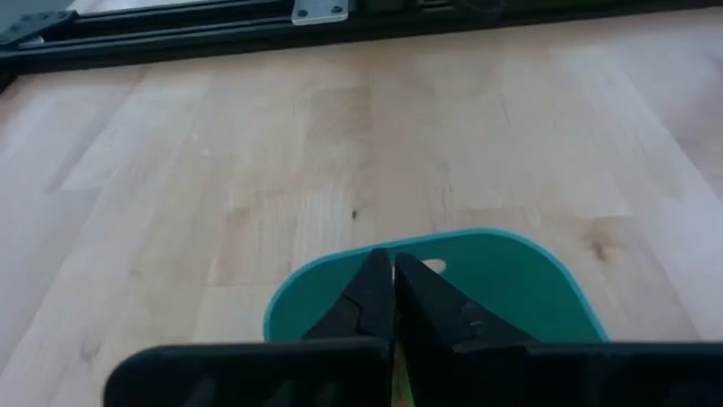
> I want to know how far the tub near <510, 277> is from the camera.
5.2 inches
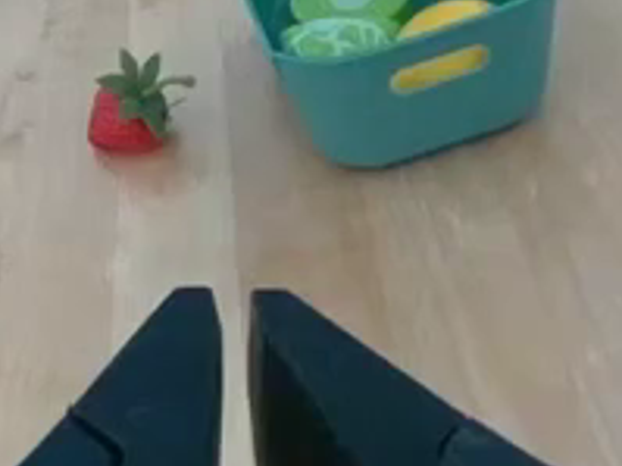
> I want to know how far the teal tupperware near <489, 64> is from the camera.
13.5 inches
